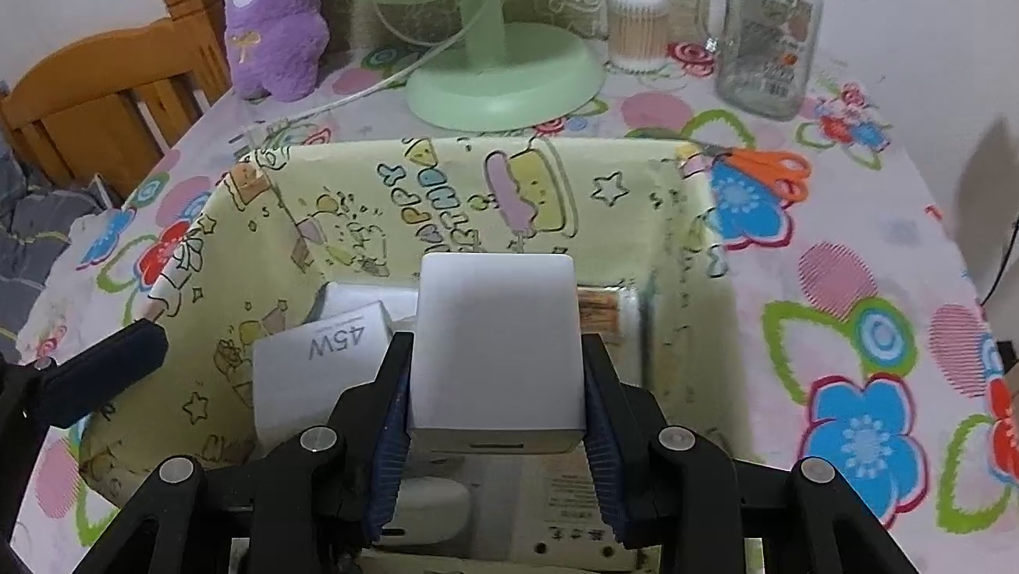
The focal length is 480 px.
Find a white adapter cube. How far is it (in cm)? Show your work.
Pixel: (497, 380)
Endpoints: (413, 353), (580, 353)
Span in pixels = 580 - 413 = 167 px
Real span ≈ 3.7 cm
Depth = focal length · real span / span in pixels = 480 · 3.7 / 167 = 10.6 cm
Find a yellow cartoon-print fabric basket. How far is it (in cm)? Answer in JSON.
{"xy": [289, 222], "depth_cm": 21.8}
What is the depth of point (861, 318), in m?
0.201
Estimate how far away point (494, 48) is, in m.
0.377
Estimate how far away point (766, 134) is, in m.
0.317
